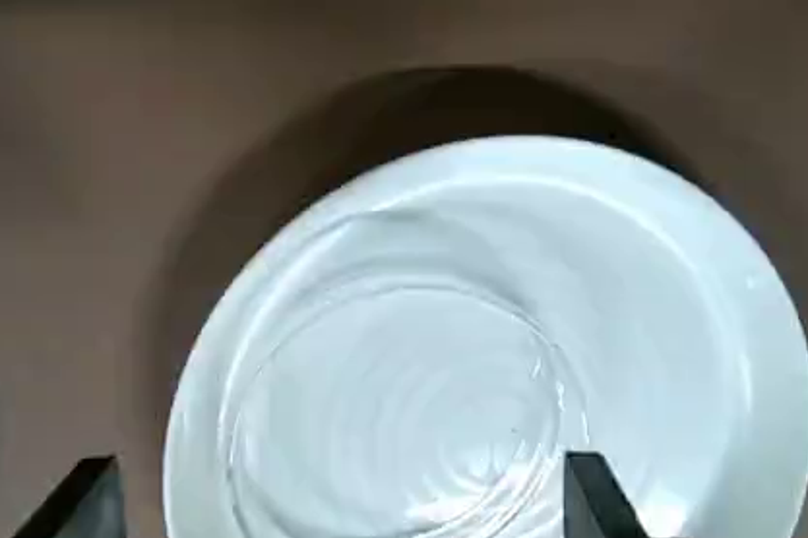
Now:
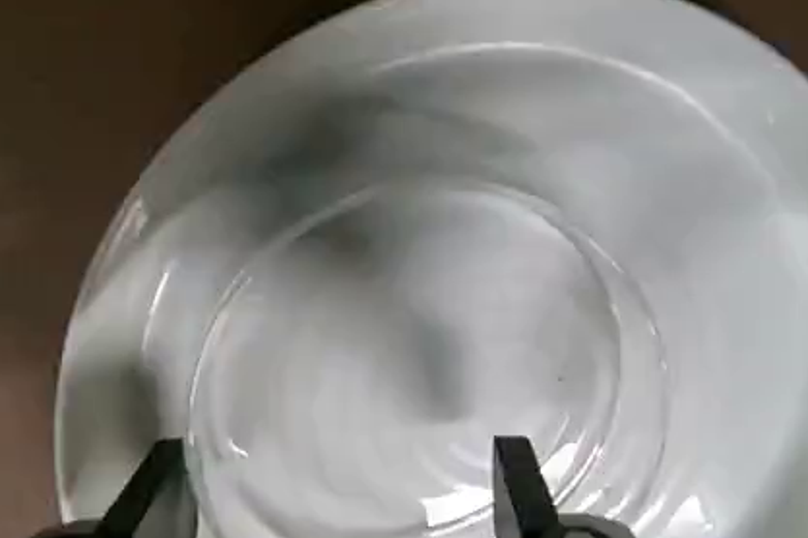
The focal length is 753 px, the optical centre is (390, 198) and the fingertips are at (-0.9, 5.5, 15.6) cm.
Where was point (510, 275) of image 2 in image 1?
[482, 353]
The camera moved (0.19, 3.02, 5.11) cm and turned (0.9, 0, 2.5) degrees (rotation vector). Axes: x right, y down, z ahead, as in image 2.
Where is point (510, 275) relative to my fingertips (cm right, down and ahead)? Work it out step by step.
Match in image 1: (482, 353)
Lens distortion: small
Without the rotation = (482, 353) rotated by (-0.9, 0, -2.5) degrees = (489, 361)
Disparity in y = 361 − 275 = 86 px
Pixels from centre = 361 − 198 = 163 px
Depth = (focal length × move down − pixels from centre × move ahead) ÷ disparity = (753 × 3.02 − 163 × 5.11) ÷ 86 = (2274.06 − 832.93) ÷ 86 = 1441.13 ÷ 86 = 16.8 cm
Right of the camera = (x − centre x) × depth ÷ focal length = (510 − 390) × 16.8 ÷ 753 = 2.7 cm
Down from the camera = (y − centre y) × depth ÷ focal length = (275 − 198) × 16.8 ÷ 753 = 1.7 cm
Offset = (right, down, depth) − fingertips = (2.7, 1.7, 16.8) − (-0.9, 5.5, 15.6) = (3.6, -3.8, 1.2) cm
Between the fingers? no
